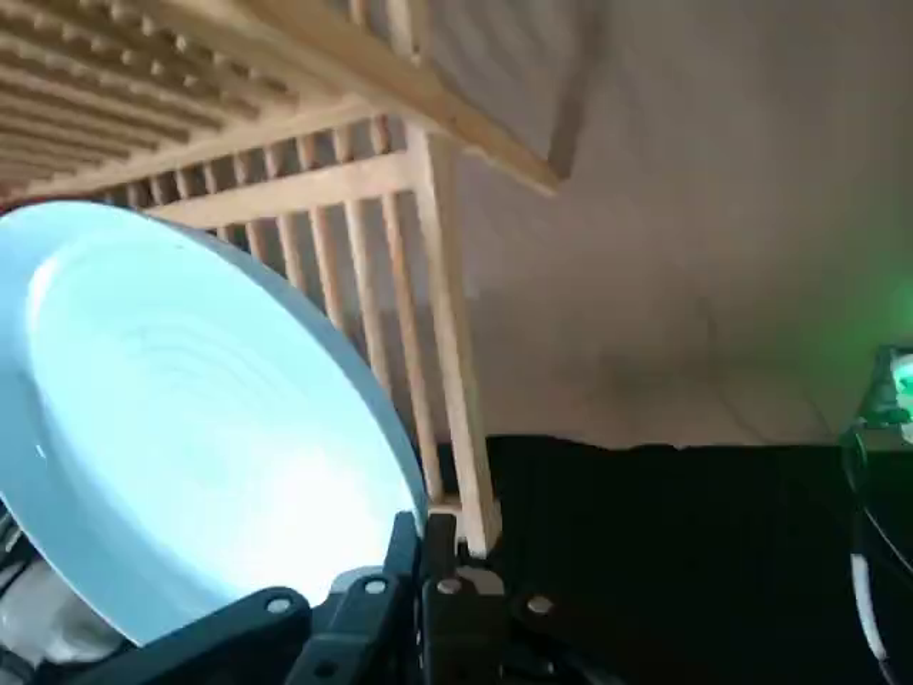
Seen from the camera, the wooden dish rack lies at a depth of 0.246 meters.
